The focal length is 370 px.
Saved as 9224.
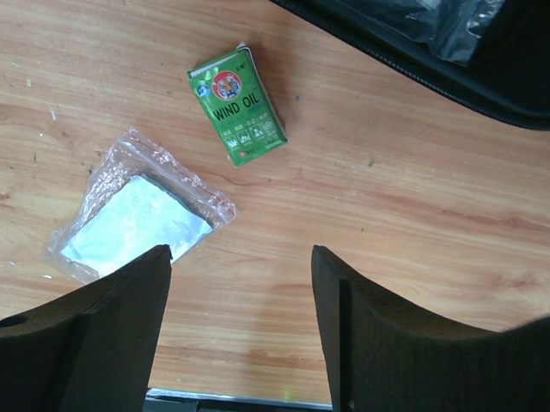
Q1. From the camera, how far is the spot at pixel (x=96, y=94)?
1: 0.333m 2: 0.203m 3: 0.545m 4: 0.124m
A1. 2: 0.203m

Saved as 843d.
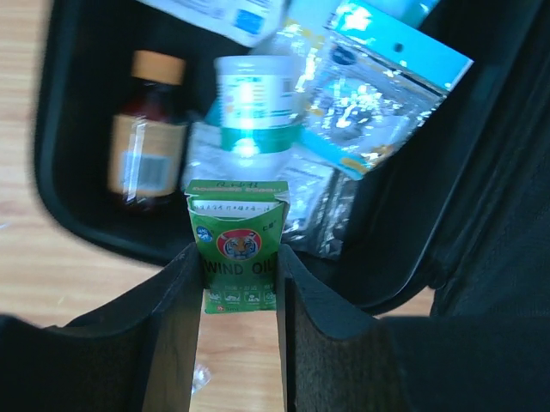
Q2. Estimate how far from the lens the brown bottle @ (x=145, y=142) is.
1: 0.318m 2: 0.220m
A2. 2: 0.220m

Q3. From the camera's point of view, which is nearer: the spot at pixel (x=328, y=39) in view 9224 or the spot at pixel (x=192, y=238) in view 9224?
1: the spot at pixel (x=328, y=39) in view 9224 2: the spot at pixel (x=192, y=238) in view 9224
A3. 1: the spot at pixel (x=328, y=39) in view 9224

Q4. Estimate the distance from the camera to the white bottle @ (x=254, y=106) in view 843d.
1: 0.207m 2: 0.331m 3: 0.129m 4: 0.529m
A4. 1: 0.207m

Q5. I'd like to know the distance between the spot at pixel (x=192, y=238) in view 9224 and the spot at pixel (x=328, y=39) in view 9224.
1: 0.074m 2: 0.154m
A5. 2: 0.154m

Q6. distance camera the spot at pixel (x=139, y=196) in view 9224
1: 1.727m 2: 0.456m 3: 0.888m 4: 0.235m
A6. 4: 0.235m

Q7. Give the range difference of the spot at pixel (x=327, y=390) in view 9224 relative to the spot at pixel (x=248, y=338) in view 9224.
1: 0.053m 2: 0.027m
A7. 1: 0.053m

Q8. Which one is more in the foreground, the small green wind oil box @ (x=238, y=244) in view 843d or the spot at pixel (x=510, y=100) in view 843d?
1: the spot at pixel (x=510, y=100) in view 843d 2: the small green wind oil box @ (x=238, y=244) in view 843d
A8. 2: the small green wind oil box @ (x=238, y=244) in view 843d

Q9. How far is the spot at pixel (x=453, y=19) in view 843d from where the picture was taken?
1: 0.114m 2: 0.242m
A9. 2: 0.242m

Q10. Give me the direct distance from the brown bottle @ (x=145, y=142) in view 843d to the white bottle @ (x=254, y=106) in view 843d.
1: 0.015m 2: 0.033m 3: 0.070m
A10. 3: 0.070m

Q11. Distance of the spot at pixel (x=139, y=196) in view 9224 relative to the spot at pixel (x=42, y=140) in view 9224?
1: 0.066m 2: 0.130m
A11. 1: 0.066m

